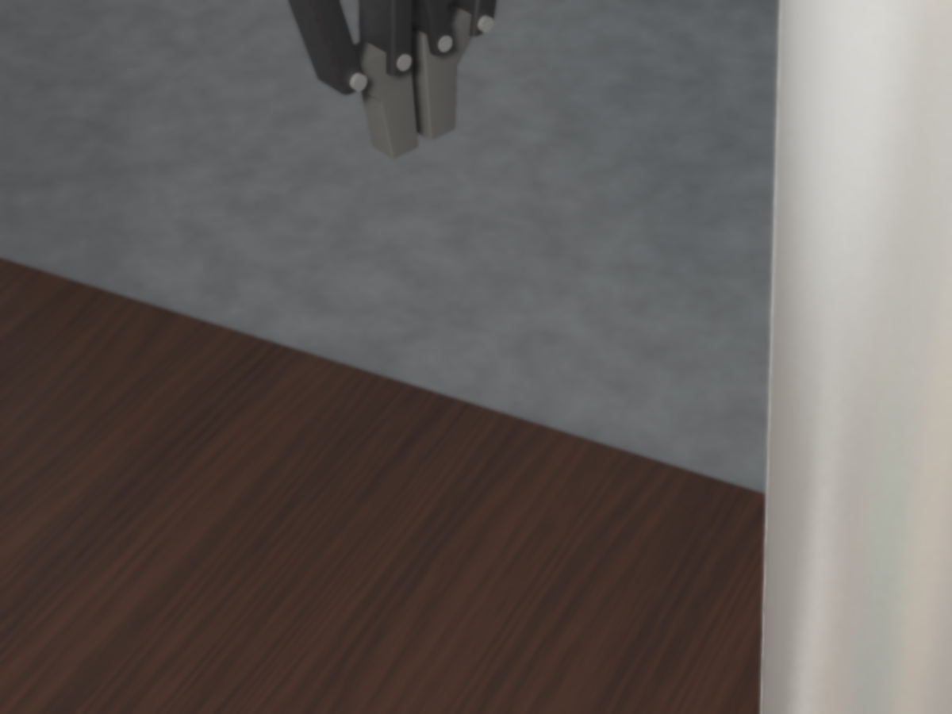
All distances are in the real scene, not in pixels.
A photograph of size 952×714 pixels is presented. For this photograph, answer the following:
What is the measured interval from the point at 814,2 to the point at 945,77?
1.3 cm

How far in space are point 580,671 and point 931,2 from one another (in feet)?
1.813

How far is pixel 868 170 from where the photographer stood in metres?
0.122

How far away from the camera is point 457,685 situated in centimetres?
64.0

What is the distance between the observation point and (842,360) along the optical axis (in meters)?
0.131

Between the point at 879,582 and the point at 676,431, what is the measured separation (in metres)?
1.795

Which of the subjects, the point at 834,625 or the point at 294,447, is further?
the point at 294,447

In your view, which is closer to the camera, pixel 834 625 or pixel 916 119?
pixel 916 119

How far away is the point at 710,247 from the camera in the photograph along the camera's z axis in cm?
222.7

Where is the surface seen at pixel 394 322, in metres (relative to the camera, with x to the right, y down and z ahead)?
(-0.108, -0.046, 2.114)

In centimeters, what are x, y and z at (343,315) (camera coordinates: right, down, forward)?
(-17.9, -5.6, 213.0)

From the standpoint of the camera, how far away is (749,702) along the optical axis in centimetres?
62.7

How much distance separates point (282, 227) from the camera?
230.5 cm

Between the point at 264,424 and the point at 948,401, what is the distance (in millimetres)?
662

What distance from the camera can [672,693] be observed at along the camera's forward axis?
2.074 feet

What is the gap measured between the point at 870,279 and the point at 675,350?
1933mm

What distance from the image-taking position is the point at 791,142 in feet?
0.426

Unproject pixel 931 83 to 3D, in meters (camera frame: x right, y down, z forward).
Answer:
(0.033, -0.020, 0.114)

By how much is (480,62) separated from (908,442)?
8.551ft

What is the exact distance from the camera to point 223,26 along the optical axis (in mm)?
2826

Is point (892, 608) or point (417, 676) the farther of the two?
point (417, 676)

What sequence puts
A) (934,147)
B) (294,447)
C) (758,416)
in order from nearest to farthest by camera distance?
1. (934,147)
2. (294,447)
3. (758,416)

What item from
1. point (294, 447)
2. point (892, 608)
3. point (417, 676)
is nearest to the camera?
point (892, 608)
